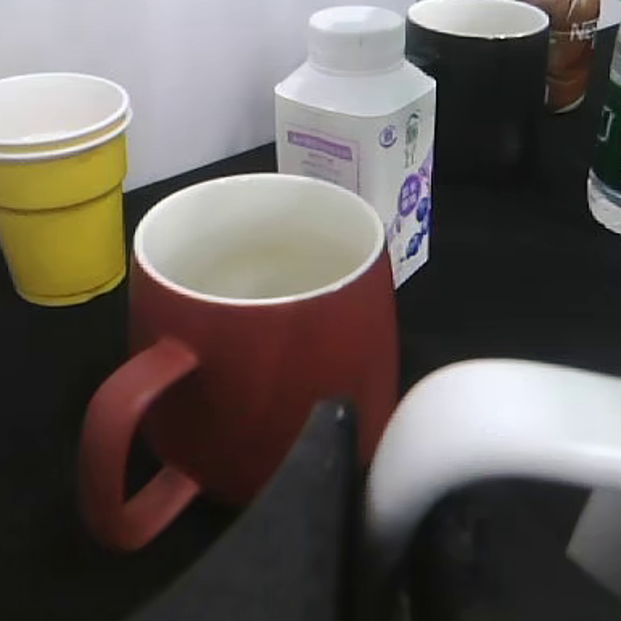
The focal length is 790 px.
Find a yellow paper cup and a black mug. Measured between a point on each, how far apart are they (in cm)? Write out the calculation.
Yellow paper cup: at (49, 185), depth ≈ 30.6 cm
Black mug: at (478, 73), depth ≈ 41.8 cm
Difference across the image ≈ 19.4 cm
Depth difference = 41.8 - 30.6 = 11.2 cm
Distance = √(difference across the image² + depth difference²) = √(19.4² + 11.2²) = 22.4 cm
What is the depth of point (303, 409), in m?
0.224
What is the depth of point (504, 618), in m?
0.065
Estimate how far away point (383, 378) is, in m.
0.245
